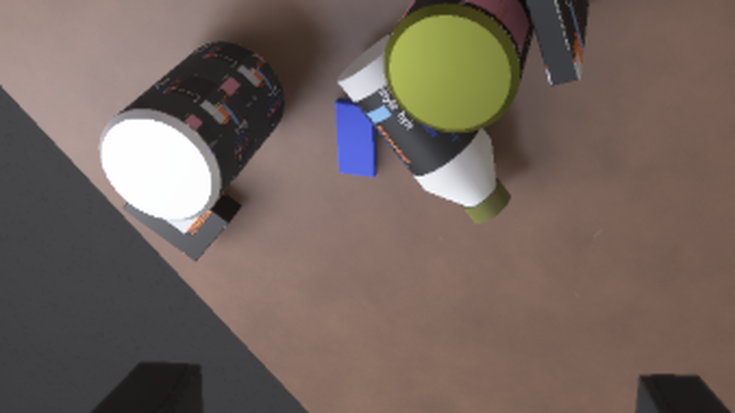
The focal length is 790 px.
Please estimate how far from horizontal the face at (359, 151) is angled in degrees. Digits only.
0
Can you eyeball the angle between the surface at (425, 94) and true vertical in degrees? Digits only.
90
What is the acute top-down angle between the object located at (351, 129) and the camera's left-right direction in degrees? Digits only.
88
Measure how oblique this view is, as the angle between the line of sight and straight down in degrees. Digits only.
37
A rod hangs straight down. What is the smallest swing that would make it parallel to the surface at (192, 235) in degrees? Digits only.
90
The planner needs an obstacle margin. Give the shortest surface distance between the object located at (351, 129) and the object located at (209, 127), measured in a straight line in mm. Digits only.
37
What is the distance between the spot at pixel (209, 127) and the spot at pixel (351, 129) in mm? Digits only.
109
